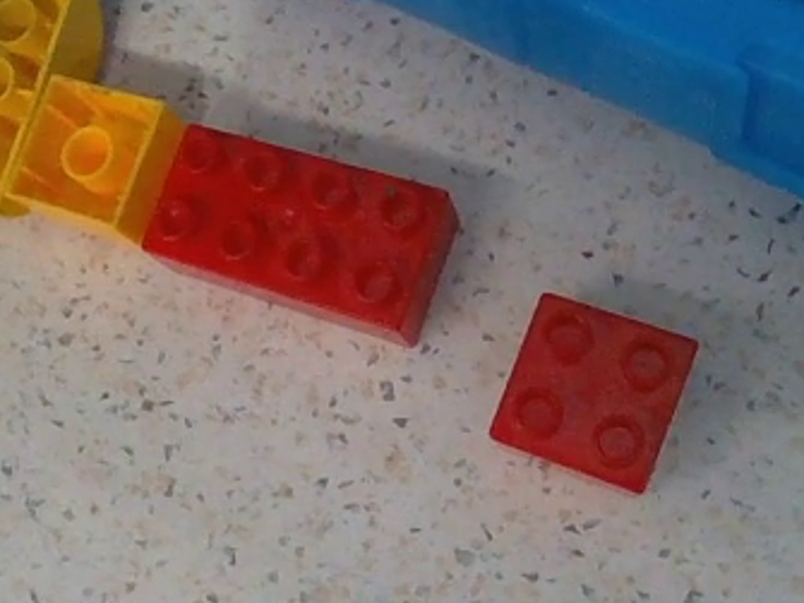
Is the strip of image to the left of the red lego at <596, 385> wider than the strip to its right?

yes

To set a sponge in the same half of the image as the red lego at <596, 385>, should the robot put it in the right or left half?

right

